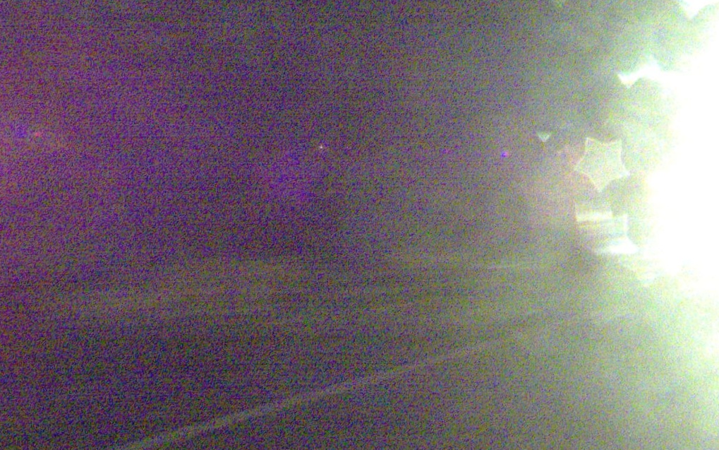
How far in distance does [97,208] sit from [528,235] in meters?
6.23

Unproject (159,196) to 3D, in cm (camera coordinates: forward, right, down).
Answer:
(925, -261, -37)

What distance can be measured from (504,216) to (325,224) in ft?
10.4

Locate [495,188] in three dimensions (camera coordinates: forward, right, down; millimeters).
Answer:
(12822, 2505, -638)

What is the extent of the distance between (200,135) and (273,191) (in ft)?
4.98

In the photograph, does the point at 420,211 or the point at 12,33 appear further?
the point at 420,211

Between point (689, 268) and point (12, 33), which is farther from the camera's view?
point (689, 268)

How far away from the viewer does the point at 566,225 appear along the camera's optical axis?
37.4 feet

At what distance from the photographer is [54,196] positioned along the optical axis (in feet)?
26.8

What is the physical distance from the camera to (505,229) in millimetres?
10449

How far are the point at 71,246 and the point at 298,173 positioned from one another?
403cm

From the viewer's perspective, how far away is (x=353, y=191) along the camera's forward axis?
35.1ft

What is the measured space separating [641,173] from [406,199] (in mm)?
7969

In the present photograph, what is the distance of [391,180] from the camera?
11509 millimetres

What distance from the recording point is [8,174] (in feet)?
27.2

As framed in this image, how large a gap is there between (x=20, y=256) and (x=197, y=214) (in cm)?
250

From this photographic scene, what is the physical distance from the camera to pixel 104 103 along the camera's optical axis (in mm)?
7892

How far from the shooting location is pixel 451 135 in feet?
48.5

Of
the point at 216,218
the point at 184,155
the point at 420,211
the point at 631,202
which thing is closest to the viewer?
the point at 216,218

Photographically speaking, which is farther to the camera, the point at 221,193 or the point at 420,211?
the point at 420,211

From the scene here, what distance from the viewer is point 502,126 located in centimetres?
1610

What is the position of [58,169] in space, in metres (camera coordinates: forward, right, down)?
(8.58, -3.65, -0.66)

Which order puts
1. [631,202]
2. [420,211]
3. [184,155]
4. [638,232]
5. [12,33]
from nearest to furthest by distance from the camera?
[12,33] → [184,155] → [420,211] → [638,232] → [631,202]
